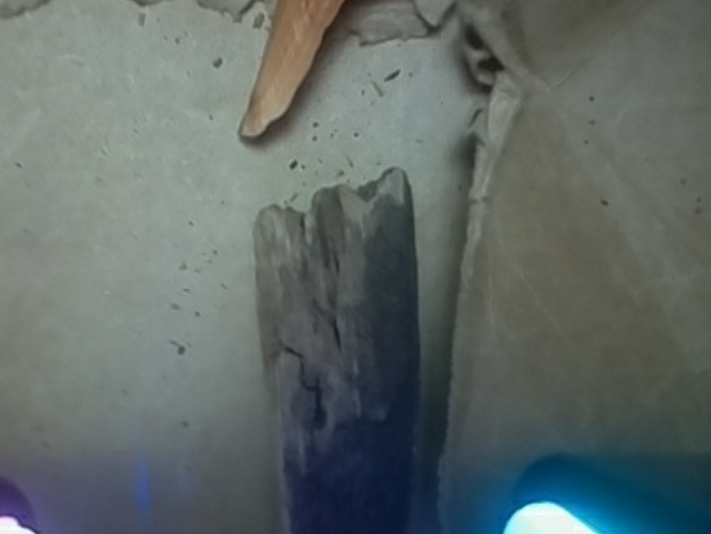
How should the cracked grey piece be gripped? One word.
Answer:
Gently
what depth is the point at (x=601, y=10) at
Use centimetres.
Answer:
about 9.7cm
How much distance separates the camera from the spot at (x=21, y=211) (centimetres)?
Answer:
about 8.8cm
Tell me the distance from the viewpoint to the point at (x=154, y=441). Use centimetres.
Answer:
about 9.3cm
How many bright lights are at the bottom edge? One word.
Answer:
Two
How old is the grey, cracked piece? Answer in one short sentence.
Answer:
I can't tell its age from the photo.
Could you work out the distance between the spot at (x=21, y=211) and the point at (x=122, y=164) (centimetres)?
Answer:
about 1.7cm
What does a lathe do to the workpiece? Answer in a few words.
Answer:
Spins it for shaping
